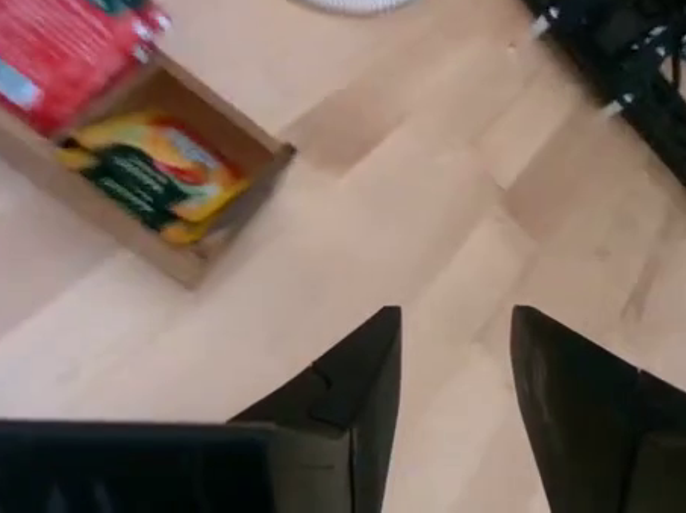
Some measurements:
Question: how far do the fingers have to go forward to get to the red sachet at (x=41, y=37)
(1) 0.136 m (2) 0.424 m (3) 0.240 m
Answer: 1

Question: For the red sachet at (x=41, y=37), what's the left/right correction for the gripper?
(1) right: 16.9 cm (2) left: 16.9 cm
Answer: 2

